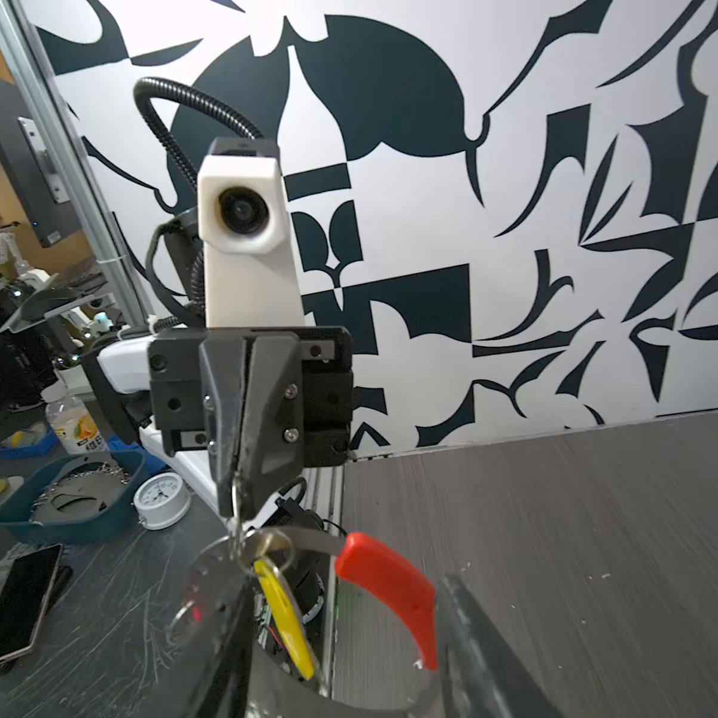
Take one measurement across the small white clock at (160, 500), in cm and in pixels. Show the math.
Actual size ~ 9.0 cm
Edges: (148, 479), (174, 523)
Size in pixels = sqrt((174 - 148)**2 + (523 - 479)**2) = 51 px
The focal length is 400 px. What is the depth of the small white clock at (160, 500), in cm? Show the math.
Depth = focal length * actual size / size in pixels = 400 * 9.0 / 51 = 70.6 cm
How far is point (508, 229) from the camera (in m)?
0.614
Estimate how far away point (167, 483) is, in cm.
71.0
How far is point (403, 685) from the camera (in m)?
0.437
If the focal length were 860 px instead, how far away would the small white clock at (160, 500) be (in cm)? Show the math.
Depth = focal length * actual size / size in pixels = 860 * 9.0 / 51 = 151.8 cm
